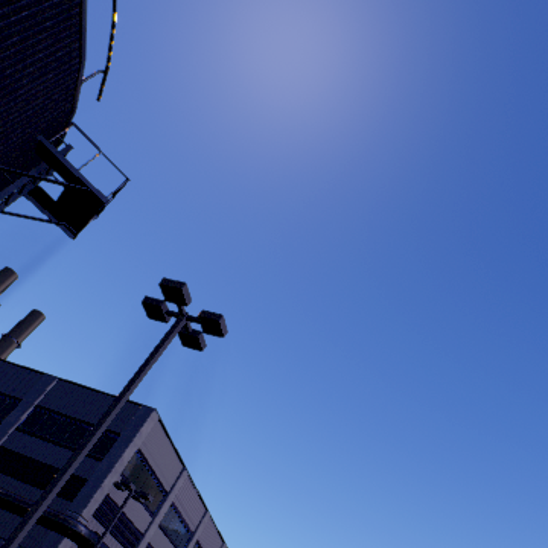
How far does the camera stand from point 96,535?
25811 mm

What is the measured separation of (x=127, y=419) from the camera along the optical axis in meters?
30.9

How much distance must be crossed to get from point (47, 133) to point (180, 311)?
5.42m

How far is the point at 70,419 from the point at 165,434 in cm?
606

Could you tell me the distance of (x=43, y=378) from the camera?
34.2 meters

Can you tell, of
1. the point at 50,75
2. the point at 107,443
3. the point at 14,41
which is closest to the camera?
the point at 14,41

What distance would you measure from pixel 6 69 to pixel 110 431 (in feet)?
81.5

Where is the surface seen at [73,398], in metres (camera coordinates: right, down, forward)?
(-13.29, 8.70, 32.80)

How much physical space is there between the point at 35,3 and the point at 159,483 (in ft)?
100

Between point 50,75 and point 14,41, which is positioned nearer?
point 14,41

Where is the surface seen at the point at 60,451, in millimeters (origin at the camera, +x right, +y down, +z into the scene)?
(-13071, 11233, 29652)

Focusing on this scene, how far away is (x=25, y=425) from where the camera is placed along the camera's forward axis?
104 ft

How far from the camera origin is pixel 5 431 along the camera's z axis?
31065mm

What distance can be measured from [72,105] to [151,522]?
1167 inches

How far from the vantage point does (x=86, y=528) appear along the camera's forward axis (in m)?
25.0

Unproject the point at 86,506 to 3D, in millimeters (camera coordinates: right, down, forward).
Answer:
(-10472, 13252, 26378)

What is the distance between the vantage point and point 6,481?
2845 centimetres

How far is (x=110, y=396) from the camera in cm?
3254

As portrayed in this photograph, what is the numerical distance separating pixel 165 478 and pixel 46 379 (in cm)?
1073

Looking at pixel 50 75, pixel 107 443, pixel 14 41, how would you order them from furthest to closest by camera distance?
pixel 107 443, pixel 50 75, pixel 14 41

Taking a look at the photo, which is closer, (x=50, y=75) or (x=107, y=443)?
(x=50, y=75)

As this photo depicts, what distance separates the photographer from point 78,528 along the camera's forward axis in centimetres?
2461

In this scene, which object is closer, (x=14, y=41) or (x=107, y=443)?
(x=14, y=41)
